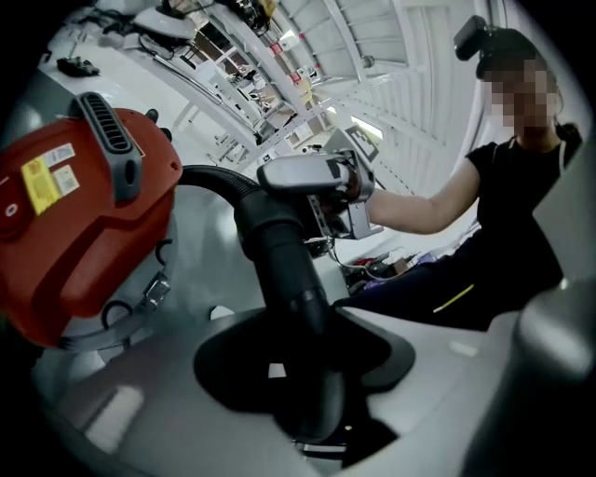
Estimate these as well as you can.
Operator: How far does the camera sit from the spot at (352, 279)?
Robot: ~9.8ft
Operator: How far does the camera sit from the spot at (421, 161)?
Robot: ~7.0ft
Operator: How far does the camera sit from the spot at (394, 178)?
Robot: ~11.4ft
Operator: How far does the camera sit from the spot at (199, 147)?
Robot: ~3.3ft
Operator: How far does the camera sit from the spot at (352, 244)?
Robot: ~10.2ft
Operator: How far does the camera sit from the spot at (393, 157)?
Robot: ~9.8ft
